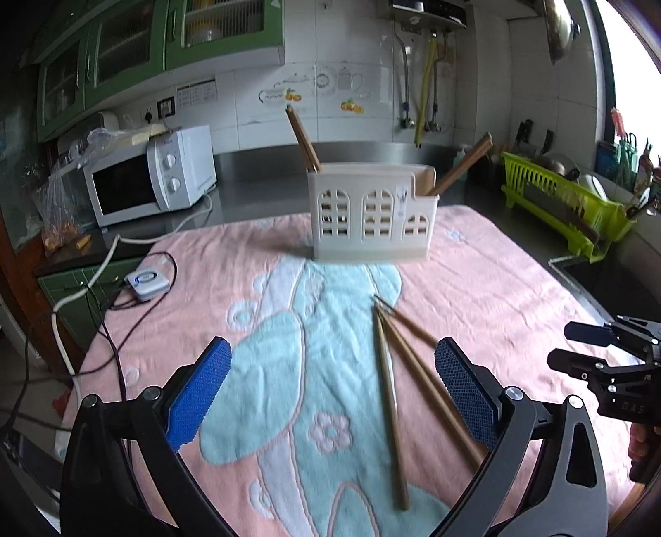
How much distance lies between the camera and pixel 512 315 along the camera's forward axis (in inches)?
11.21

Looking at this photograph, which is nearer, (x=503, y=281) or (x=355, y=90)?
(x=503, y=281)

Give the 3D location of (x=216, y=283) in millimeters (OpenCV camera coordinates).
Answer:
(-178, 25, 359)

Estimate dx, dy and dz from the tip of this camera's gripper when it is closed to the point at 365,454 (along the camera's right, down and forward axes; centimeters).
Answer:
(2.7, 12.0, 3.8)

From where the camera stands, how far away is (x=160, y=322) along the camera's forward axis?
0.285 metres

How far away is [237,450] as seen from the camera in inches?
6.53

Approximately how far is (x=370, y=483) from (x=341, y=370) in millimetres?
119

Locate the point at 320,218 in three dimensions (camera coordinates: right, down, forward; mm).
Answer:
(-18, -71, 366)

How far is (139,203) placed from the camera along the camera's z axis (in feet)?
2.071

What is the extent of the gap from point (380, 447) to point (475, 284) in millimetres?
279

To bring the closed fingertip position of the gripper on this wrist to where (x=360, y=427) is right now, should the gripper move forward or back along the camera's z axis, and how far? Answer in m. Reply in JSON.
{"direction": "forward", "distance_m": 0.059}

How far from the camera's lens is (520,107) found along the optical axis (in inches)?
29.33

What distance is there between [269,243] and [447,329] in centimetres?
33.5

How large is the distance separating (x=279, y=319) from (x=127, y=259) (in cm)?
48.5

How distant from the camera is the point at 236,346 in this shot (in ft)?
0.861

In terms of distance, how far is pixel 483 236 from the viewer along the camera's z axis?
1.567 ft

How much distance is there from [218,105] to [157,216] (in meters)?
0.522

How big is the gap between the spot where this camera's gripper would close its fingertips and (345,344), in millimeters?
147

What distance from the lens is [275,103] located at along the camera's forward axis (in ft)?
2.809

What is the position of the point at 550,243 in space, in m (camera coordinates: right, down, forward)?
(0.592, -0.064, 0.502)

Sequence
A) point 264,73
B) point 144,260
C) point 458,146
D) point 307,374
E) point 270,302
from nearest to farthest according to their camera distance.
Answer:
1. point 307,374
2. point 270,302
3. point 144,260
4. point 264,73
5. point 458,146

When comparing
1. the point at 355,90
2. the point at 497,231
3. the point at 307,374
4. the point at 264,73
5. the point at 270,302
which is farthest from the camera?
the point at 355,90

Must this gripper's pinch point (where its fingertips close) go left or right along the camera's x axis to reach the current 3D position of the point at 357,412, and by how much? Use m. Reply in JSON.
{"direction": "right", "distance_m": 0.022}

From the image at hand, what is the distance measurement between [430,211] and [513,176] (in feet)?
1.879

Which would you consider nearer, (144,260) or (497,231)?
(144,260)

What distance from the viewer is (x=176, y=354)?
0.804ft
